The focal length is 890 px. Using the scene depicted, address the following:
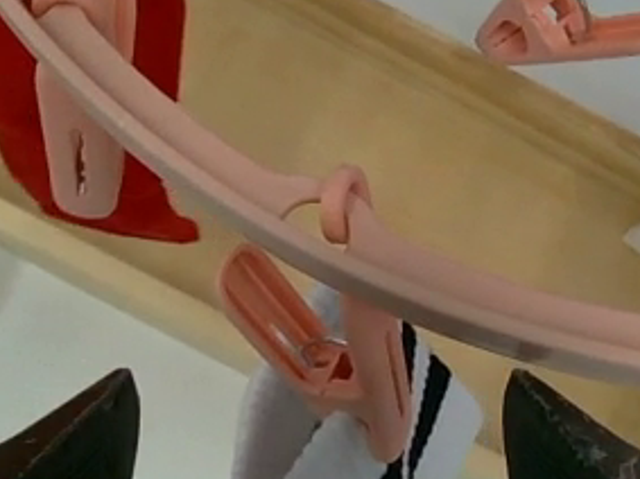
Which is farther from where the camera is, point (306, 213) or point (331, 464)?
point (331, 464)

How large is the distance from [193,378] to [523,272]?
217 mm

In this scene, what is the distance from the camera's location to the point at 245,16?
589 millimetres

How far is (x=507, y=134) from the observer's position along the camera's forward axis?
58.6cm

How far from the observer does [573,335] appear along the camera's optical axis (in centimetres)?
12.4

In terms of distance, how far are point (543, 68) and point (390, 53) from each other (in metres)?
0.12

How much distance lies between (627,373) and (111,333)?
16.94 inches

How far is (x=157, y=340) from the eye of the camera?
521 millimetres

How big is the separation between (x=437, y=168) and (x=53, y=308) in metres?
0.25

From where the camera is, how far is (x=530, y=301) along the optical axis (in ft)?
0.41

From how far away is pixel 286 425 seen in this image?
7.49 inches

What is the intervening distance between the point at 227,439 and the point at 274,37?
26.1 centimetres

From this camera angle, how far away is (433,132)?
583 mm

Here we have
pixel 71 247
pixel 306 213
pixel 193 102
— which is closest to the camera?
pixel 306 213

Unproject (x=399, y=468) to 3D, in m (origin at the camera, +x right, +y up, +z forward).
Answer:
(0.018, -0.051, 0.196)

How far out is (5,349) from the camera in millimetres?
509

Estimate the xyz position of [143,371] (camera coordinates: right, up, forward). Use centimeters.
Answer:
(-10.2, -7.7, 51.6)

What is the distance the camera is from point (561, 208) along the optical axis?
57.9 centimetres

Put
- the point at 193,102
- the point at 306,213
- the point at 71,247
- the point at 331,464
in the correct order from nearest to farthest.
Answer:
the point at 306,213
the point at 331,464
the point at 71,247
the point at 193,102

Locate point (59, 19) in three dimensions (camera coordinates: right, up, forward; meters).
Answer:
(-0.039, 0.033, 0.136)

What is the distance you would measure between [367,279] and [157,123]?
38 mm

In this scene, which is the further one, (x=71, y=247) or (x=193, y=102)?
(x=193, y=102)
